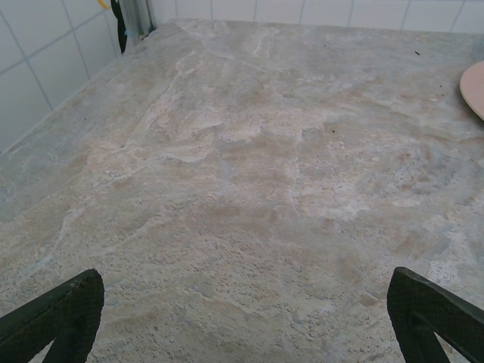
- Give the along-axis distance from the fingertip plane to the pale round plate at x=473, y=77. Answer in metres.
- About 0.25 metres
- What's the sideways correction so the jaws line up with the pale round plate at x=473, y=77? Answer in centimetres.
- Right by 24 centimetres
